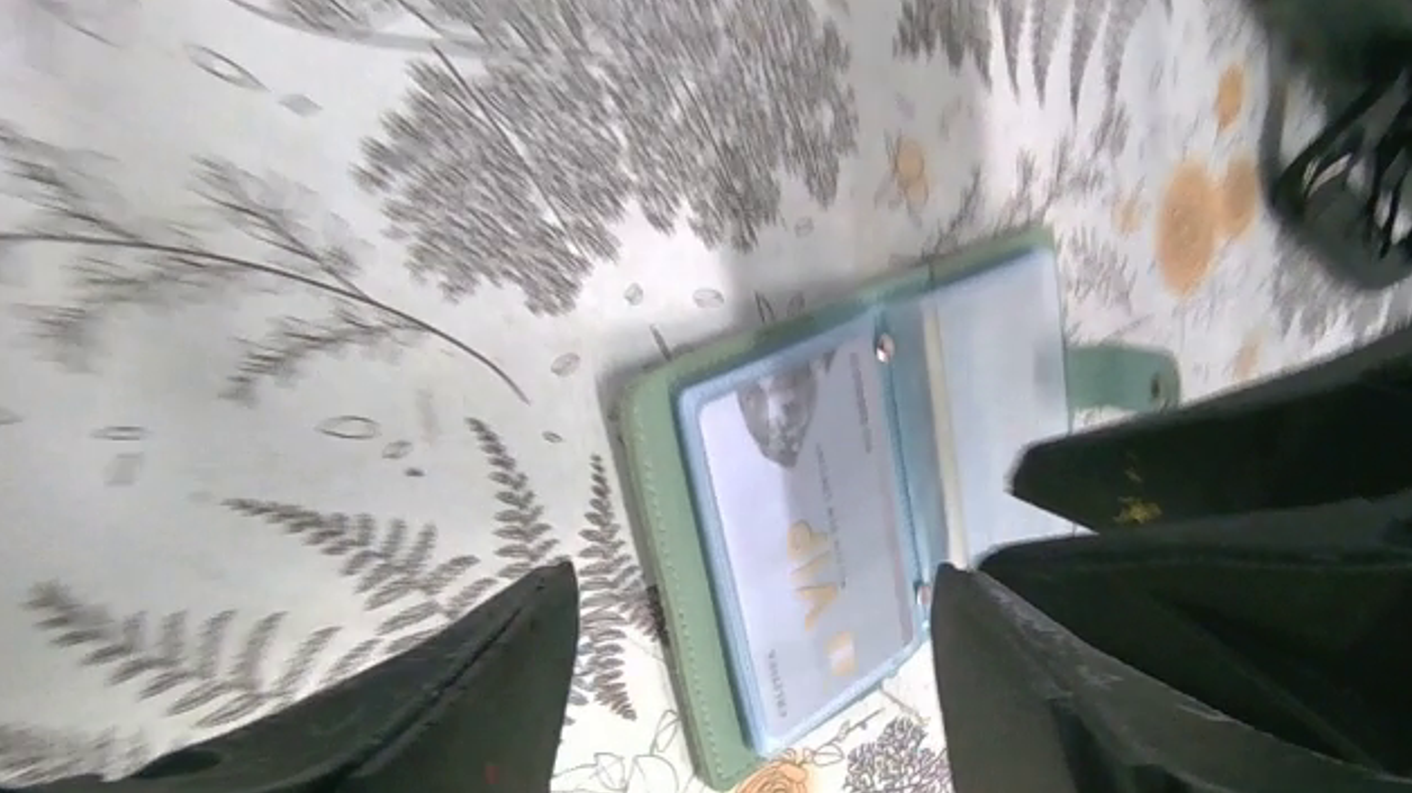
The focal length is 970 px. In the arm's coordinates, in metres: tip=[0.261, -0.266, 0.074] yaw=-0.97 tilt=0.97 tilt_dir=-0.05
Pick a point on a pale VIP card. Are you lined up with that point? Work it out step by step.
Pale VIP card: pixel (806, 488)
Where the gripper would land if it went straight down: (552, 526)
Offset right in the picture: about 0.061 m
Offset up in the picture: about 0.003 m
Picture right, in the arm's axes = (cos(yaw), sin(yaw)) = (cos(-0.97), sin(-0.97)) = (0.565, -0.825)
Picture up, in the arm's axes = (-sin(yaw), cos(yaw)) = (0.825, 0.565)
Move = offset right * picture right + offset up * picture up = 0.061 * (0.565, -0.825) + 0.003 * (0.825, 0.565) = (0.037, -0.049) m
Target = tip + move = (0.261, -0.266) + (0.037, -0.049) = (0.298, -0.315) m
Distance to move = sqrt(0.037^2 + (-0.049)^2) = 0.061 m
Lined up (within 0.02 m)? 0.061 >= 0.02, so no
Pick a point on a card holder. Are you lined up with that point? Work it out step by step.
Card holder: pixel (864, 409)
Where the gripper would land if it went straight down: (552, 526)
Offset right in the picture: about 0.080 m
Offset up in the picture: about 0.020 m
Picture right, in the arm's axes = (cos(yaw), sin(yaw)) = (cos(-0.97), sin(-0.97)) = (0.565, -0.825)
Picture up, in the arm's axes = (-sin(yaw), cos(yaw)) = (0.825, 0.565)
Move = offset right * picture right + offset up * picture up = 0.080 * (0.565, -0.825) + 0.020 * (0.825, 0.565) = (0.062, -0.055) m
Target = tip + move = (0.261, -0.266) + (0.062, -0.055) = (0.323, -0.321) m
Distance to move = sqrt(0.062^2 + (-0.055)^2) = 0.083 m
Lined up (within 0.02 m)? 0.083 >= 0.02, so no
